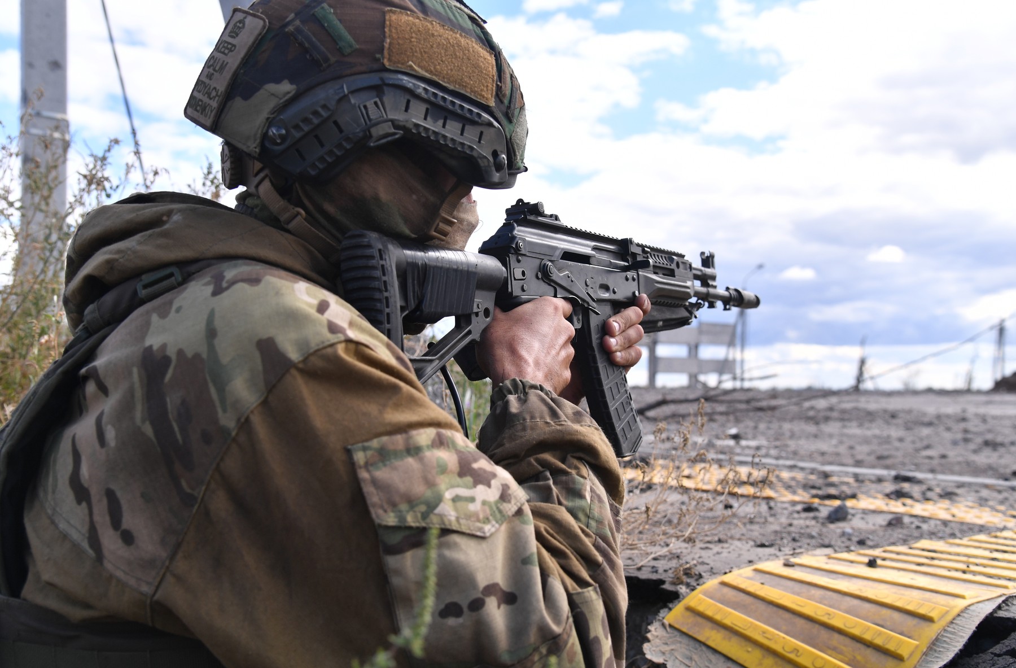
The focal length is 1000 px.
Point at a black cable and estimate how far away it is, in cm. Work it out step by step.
Position in the image: (455, 400)
Endpoints: (444, 366), (467, 437)
Apparent span = √((467 - 444)² + (437 - 366)²) = 75 px
Real span ≈ 8.2 cm
Distance = focal length × real span / apparent span = 1000 × 8.2 / 75 = 109.3 cm
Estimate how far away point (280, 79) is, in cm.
91.9
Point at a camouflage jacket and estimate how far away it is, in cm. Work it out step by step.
Position in the image: (307, 471)
Endpoints: (83, 377), (624, 605)
Apparent span = √((624 - 83)² + (605 - 377)²) = 587 px
Real span ≈ 44.3 cm
Distance = focal length × real span / apparent span = 1000 × 44.3 / 587 = 75.5 cm
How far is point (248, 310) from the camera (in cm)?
76.1
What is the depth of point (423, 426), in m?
0.78
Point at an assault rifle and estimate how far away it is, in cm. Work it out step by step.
Position in the image: (525, 279)
Endpoints: (342, 279), (754, 306)
Apparent span = √((754 - 342)² + (306 - 279)²) = 413 px
Real span ≈ 51.7 cm
Distance = focal length × real span / apparent span = 1000 × 51.7 / 413 = 125.2 cm
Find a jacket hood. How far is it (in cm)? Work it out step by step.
Position in the image: (173, 243)
Endpoints: (67, 251), (335, 267)
Apparent span = √((335 - 67)² + (267 - 251)²) = 268 px
Real span ≈ 23.0 cm
Distance = focal length × real span / apparent span = 1000 × 23.0 / 268 = 85.8 cm
